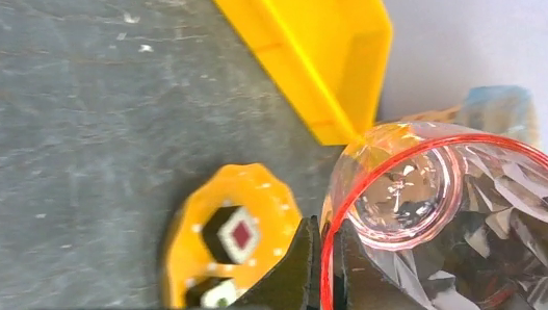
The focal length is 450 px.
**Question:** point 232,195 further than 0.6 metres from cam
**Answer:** nope

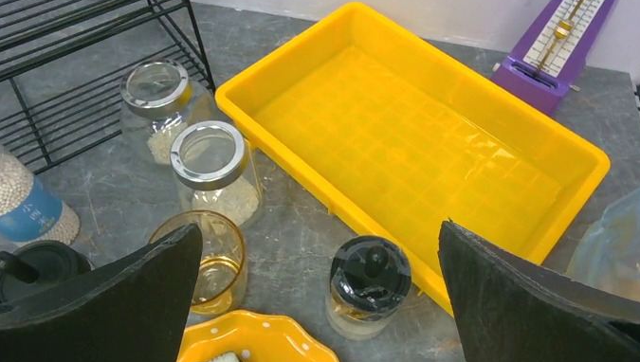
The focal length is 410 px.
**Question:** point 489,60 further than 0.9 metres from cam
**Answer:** nope

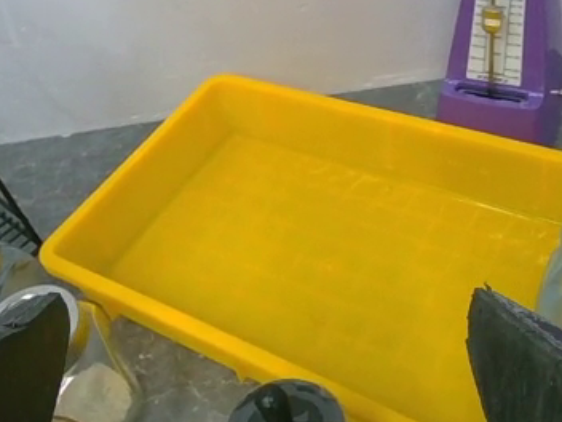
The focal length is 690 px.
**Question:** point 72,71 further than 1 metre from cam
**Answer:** nope

